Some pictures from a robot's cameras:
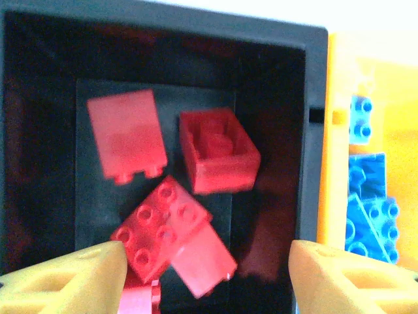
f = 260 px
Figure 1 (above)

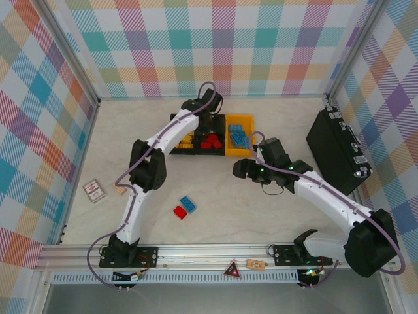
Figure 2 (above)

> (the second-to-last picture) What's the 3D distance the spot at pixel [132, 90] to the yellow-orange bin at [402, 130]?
The actual distance between the spot at pixel [132, 90] and the yellow-orange bin at [402, 130] is close to 189mm.
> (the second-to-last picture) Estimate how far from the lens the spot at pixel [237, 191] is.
The z-distance from the camera to the spot at pixel [237, 191] is 162mm.
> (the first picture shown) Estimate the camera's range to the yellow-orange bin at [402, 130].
The yellow-orange bin at [402, 130] lies at roughly 182mm from the camera.
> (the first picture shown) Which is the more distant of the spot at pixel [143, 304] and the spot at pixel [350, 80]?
Comparing the spot at pixel [350, 80] and the spot at pixel [143, 304], the more distant object is the spot at pixel [143, 304].
